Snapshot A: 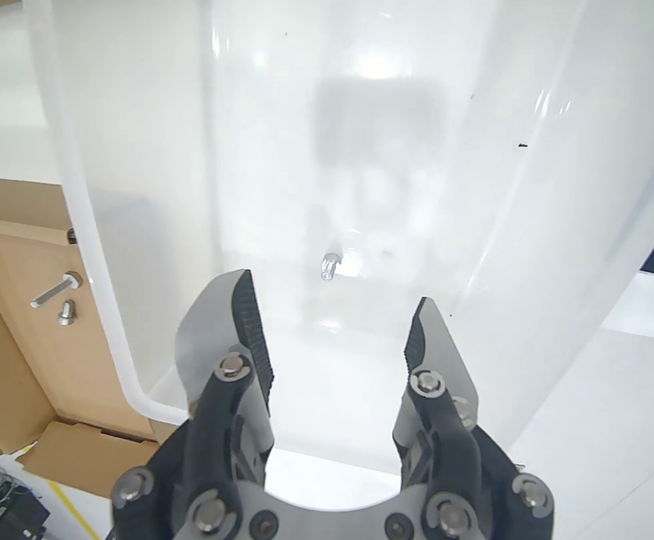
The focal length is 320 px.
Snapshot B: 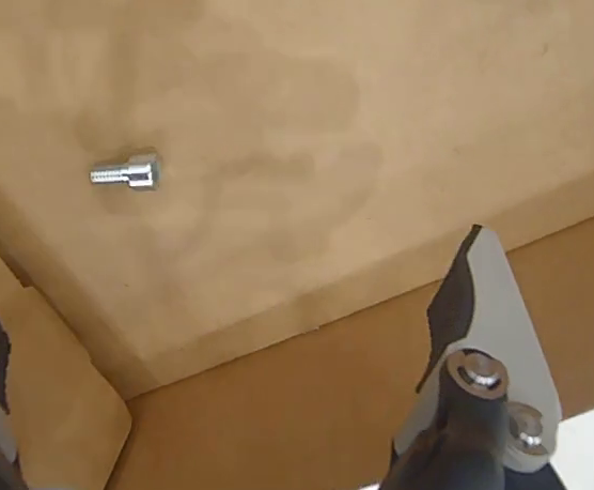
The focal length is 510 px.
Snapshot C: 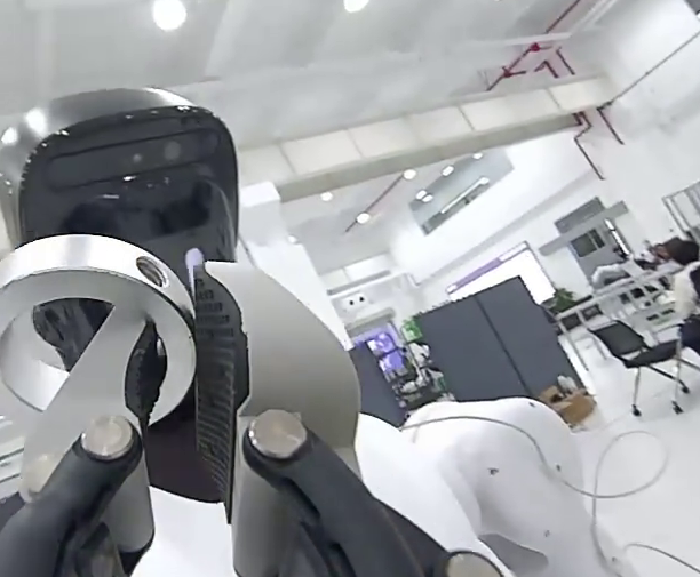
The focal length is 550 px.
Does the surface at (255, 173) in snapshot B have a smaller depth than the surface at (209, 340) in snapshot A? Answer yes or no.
no
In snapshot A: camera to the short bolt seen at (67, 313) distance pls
about 0.275 m
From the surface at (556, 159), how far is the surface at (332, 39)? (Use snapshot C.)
about 3.001 m
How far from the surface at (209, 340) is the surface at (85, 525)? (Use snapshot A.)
about 3.764 m
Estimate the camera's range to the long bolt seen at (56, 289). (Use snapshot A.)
about 0.250 m
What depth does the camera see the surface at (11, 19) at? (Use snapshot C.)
about 3.092 m
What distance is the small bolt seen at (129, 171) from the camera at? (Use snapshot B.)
about 0.155 m
